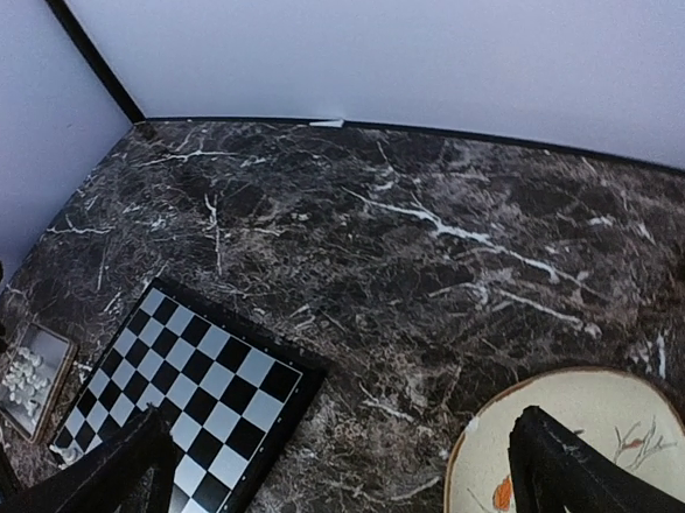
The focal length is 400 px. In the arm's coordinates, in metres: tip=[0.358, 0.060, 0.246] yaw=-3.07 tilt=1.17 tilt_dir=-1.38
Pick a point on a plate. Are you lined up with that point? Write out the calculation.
Plate: at (609, 407)
Spot straight below the gripper: (428, 486)
Error right in the image ≈ 0.152 m
Error up in the image ≈ 0.032 m
Image right, in the arm's axes = (cos(yaw), sin(yaw)) = (cos(-3.07), sin(-3.07)) = (-0.997, -0.072)
Image up, in the arm's axes = (-sin(yaw), cos(yaw)) = (0.072, -0.997)
Move = error right * image right + error up * image up = 0.152 * (-0.997, -0.072) + 0.032 * (0.072, -0.997) = (-0.149, -0.043) m
New position = tip + move = (0.358, 0.060) + (-0.149, -0.043) = (0.209, 0.017) m
Distance to move = sqrt((-0.149)^2 + (-0.043)^2) = 0.155 m
Lined up (within 0.02 m)? 0.155 >= 0.02, so no
